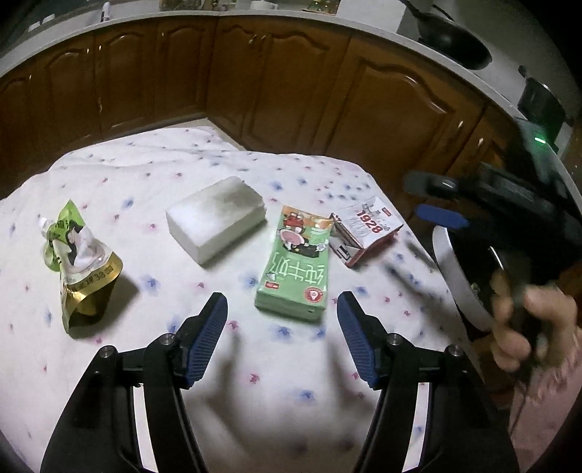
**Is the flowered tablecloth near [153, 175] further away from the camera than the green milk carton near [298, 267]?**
Yes

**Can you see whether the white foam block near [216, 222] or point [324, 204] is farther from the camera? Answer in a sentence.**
Point [324, 204] is more distant.

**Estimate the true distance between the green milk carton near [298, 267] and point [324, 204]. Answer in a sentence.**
I'd say 0.119m.

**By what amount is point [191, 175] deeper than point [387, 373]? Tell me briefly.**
Looks like 0.172m.

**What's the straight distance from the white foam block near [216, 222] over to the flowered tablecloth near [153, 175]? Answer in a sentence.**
It comes to 0.124m.

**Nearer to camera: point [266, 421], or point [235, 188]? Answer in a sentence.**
Point [266, 421] is closer to the camera.

